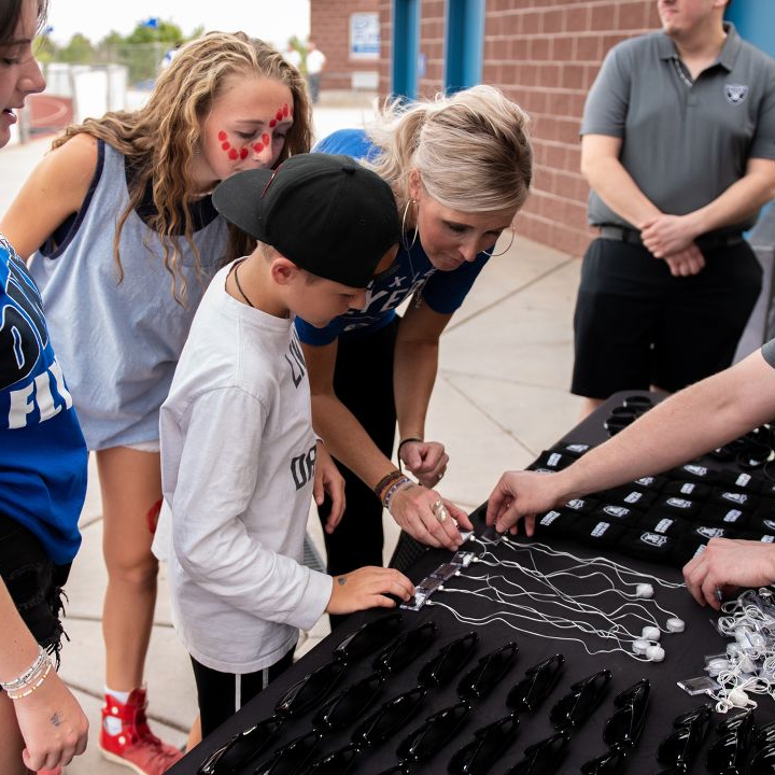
What's the range from the camera to the black sunglasses at (621, 730) (m)? Round it.
=> 1.6
Tell me the depth offset from the person in white t-shirt at (266, 426) to the woman with long brown hair at (144, 297). Give it in m. Round it.
=> 0.4
Please estimate how far the black backwards baseball cap at (315, 214) lies from the woman with long brown hair at (144, 297). Give it in m. Round it.
=> 0.6
Using depth, how far is the person in white t-shirt at (266, 426) from the black sunglasses at (621, 730) (m)? Round it.
=> 0.7
Is the camera more than 2.8 m away from the black backwards baseball cap at (315, 214)? Reply YES or NO.
=> NO
